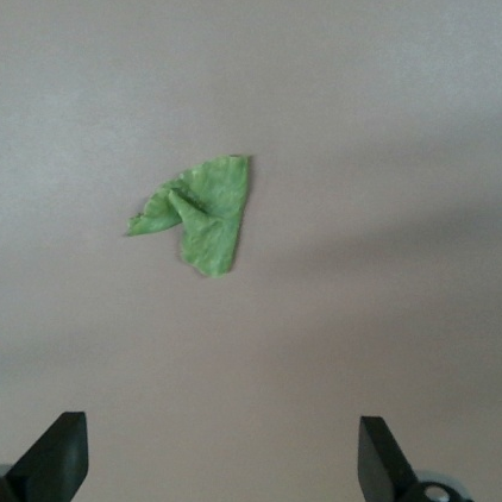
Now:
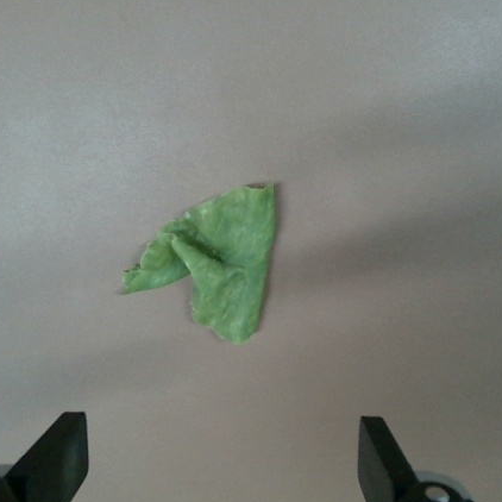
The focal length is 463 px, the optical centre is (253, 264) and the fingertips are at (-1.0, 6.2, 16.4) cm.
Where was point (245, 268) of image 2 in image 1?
[223, 218]
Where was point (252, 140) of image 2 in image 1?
[234, 122]
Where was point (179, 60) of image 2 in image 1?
[181, 58]
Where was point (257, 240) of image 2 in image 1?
[233, 197]
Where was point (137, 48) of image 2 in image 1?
[149, 46]
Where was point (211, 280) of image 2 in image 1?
[197, 226]
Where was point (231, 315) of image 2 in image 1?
[211, 255]
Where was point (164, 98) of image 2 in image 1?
[168, 86]
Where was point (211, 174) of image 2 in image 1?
[201, 146]
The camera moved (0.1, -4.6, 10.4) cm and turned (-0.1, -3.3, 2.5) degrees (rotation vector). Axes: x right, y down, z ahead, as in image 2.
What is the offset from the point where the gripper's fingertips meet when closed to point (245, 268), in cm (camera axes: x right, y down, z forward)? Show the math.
In image 1: (223, 218)
Lens distortion: small
Without the rotation = (223, 218) rotated by (0.1, 3.3, -2.5) degrees = (248, 218)
Parallax in y = 218 - 268 = -50 px
Pixels from centre = 218 - 264 = -46 px
Depth = (focal length × move down - pixels from centre × move ahead) / parallax = (463 × (-4.6) - (-46) × 10.4) / (-50) = (-2129.8 - (-478.4)) / (-50) = -1651.4 / (-50) = 33.0 cm
Right of the camera = (x - centre x) × depth / focal length = (245 - 253) × 33.0 / 463 = -0.6 cm
Down from the camera = (y - centre y) × depth / focal length = (268 - 264) × 33.0 / 463 = 0.3 cm
From the fingertips = (right, down, depth) - fingertips = (-0.6, 0.3, 33.0) - (-1.0, 6.2, 16.4) = (0.4, -5.9, 16.6) cm
Between the fingers? no
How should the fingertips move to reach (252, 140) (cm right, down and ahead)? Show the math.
In image 1: (234, 122)
Lens distortion: small, but there's too little parallax to triangulate reliably
Depth ≈ 32.0 cm
Right of the camera = (x - centre x) × depth / focal length = (252 - 253) × 32.0 / 463 = -0.1 cm
Down from the camera = (y - centre y) × depth / focal length = (140 - 264) × 32.0 / 463 = -8.6 cm
From the fingertips = (right, down, depth) - fingertips = (-0.1, -8.6, 32.0) - (-1.0, 6.2, 16.4) = (0.9, -14.8, 15.6) cm
Between the fingers? no
